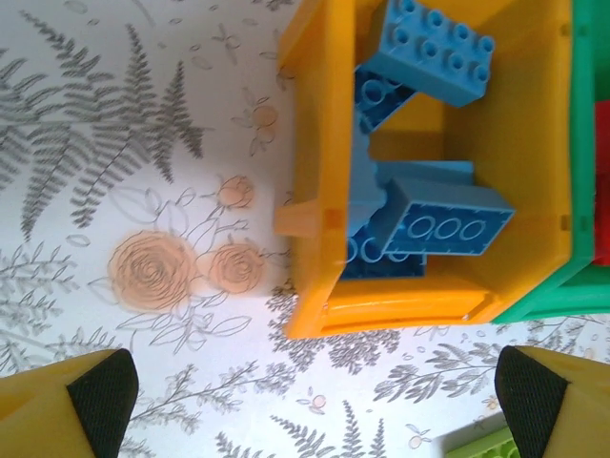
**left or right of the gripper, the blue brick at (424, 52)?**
right

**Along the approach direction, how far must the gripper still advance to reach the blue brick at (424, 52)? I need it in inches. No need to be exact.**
5

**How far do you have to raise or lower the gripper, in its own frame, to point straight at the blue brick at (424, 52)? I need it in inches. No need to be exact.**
3 up

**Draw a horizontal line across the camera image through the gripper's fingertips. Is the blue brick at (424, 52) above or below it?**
above

